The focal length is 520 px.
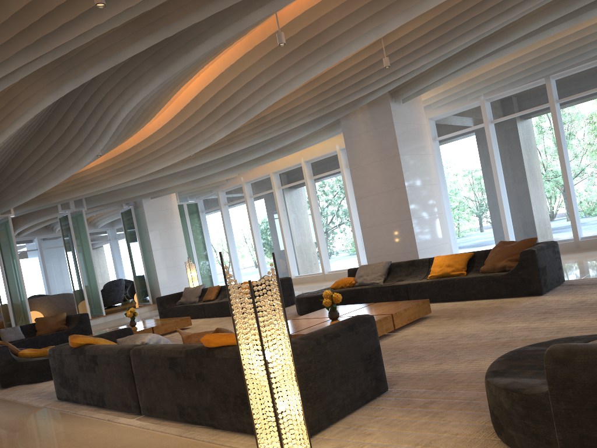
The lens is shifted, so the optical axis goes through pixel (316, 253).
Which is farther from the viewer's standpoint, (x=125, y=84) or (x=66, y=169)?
(x=66, y=169)

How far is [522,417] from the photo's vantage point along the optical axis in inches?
90.4

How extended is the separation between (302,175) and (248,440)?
12511 millimetres

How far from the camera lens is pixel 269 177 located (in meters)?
16.2

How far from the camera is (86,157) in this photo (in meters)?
10.0

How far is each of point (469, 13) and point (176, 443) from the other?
628cm

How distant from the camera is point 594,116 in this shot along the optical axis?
9.96 metres

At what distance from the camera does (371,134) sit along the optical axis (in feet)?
33.7

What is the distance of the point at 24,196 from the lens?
1256 centimetres

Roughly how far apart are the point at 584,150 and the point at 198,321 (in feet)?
27.6

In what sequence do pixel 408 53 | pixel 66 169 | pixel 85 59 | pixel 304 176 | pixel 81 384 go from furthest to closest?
pixel 304 176 → pixel 66 169 → pixel 408 53 → pixel 85 59 → pixel 81 384

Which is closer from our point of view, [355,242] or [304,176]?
[355,242]

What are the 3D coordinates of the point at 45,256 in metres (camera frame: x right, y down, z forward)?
(-11.19, 0.10, 21.34)

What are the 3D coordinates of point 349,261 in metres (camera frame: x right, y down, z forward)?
(0.93, 0.22, 14.55)

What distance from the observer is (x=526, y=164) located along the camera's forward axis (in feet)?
35.9

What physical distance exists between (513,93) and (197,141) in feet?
21.8

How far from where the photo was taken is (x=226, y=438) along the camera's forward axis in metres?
3.36

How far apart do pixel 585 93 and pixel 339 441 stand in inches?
377

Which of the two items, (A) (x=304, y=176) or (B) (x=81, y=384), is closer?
(B) (x=81, y=384)

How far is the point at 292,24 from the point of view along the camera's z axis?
21.8ft

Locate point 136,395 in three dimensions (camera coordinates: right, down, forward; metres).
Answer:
(-1.49, 1.17, 4.28)

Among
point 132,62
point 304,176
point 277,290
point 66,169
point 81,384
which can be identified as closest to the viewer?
point 277,290

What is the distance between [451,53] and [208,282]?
1285 cm
